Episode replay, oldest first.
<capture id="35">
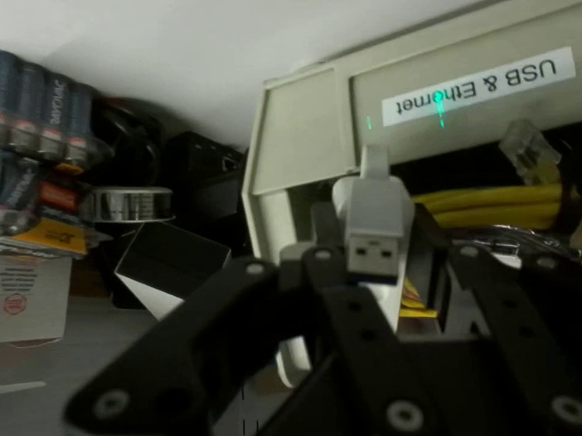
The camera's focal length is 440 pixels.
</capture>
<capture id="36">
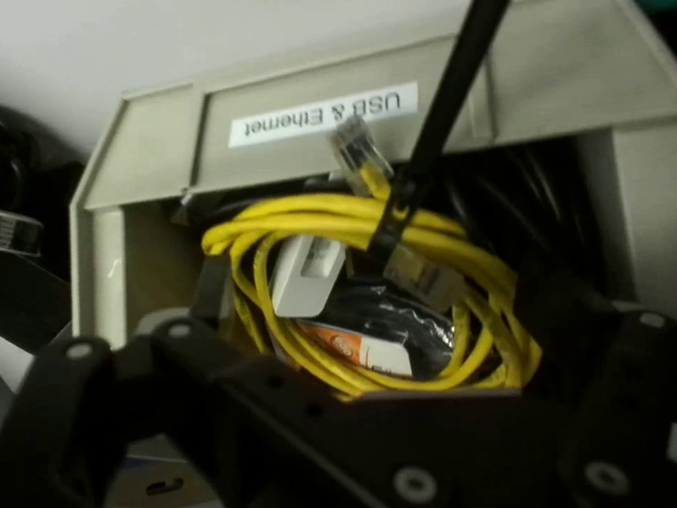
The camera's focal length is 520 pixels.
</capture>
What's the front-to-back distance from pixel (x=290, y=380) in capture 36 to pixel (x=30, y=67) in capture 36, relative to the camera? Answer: 6.4 inches.
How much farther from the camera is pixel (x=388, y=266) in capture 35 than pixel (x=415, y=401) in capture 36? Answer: 1.6 inches.
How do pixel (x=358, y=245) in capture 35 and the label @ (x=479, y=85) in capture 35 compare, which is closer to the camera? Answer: Pixel (x=358, y=245) in capture 35.
